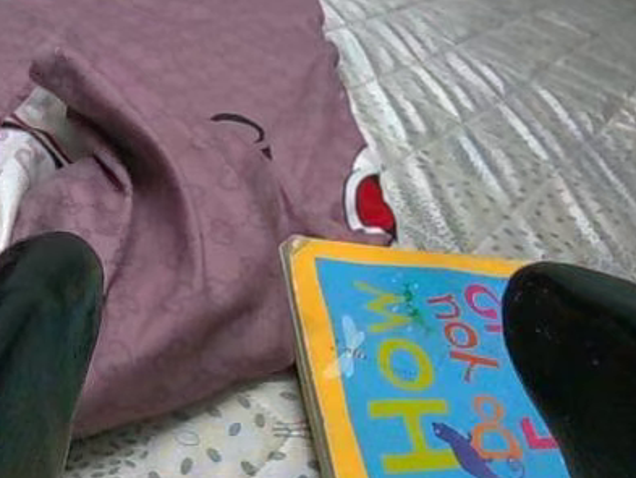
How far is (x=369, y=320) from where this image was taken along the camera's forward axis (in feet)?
1.20

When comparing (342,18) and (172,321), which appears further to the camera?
(342,18)

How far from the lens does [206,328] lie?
11.05 inches

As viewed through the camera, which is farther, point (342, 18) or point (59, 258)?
point (342, 18)

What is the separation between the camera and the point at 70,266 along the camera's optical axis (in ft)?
0.29

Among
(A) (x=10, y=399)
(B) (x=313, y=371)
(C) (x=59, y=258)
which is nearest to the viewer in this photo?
(A) (x=10, y=399)

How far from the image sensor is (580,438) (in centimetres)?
8.6

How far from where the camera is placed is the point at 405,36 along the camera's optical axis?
0.79m

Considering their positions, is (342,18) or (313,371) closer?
(313,371)

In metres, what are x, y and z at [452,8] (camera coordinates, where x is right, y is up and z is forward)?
(0.184, 0.320, 0.925)

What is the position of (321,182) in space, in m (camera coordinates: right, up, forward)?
(0.001, 0.039, 0.447)

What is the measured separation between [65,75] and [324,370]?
0.630ft

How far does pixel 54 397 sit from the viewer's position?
7.8cm

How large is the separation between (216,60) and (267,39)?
0.265 ft

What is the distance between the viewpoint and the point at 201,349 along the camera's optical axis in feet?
0.93

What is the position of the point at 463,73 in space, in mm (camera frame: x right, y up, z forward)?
(161, 185, 747)

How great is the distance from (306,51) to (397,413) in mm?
385

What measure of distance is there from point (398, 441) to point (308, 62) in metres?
0.38

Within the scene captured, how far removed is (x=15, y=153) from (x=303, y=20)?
1.438 ft

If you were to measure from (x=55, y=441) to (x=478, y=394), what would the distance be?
1.022ft

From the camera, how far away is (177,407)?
290 millimetres

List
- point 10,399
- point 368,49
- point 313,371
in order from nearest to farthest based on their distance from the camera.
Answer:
1. point 10,399
2. point 313,371
3. point 368,49

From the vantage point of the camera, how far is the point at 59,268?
0.09 m
